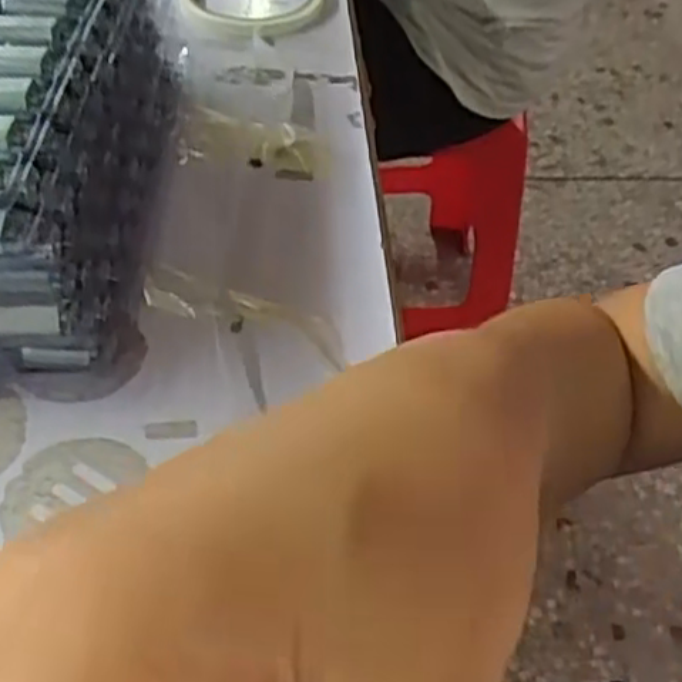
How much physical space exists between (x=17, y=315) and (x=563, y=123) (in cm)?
152.7

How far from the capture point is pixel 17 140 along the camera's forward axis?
1.028 ft

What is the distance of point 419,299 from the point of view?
1415mm

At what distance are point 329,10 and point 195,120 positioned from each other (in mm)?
153

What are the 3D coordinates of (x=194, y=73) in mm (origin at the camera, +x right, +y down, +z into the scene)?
(-83, -152, 515)

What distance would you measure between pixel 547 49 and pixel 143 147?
1.913 feet

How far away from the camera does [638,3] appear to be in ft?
6.58

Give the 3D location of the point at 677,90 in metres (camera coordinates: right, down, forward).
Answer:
(0.683, -0.510, 1.871)

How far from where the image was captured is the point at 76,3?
15.22 inches

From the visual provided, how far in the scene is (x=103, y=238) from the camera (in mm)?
387

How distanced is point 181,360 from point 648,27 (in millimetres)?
1885

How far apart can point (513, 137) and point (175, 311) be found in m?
1.00

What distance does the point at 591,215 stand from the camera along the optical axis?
62.14 inches

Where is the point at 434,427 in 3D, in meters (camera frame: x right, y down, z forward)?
(0.013, 0.012, 0.124)

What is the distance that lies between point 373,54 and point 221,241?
45.7cm

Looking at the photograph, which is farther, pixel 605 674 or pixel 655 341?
pixel 605 674

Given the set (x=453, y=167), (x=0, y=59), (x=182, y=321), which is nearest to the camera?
(x=0, y=59)

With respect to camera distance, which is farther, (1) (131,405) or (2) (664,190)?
(2) (664,190)

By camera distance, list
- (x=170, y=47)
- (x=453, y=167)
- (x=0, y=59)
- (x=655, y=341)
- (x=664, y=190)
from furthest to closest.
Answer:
(x=664, y=190), (x=453, y=167), (x=170, y=47), (x=0, y=59), (x=655, y=341)

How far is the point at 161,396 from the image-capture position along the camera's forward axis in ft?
1.20

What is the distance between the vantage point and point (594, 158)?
1.66 m

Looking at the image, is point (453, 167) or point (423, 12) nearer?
point (423, 12)

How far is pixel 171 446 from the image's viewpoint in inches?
13.81
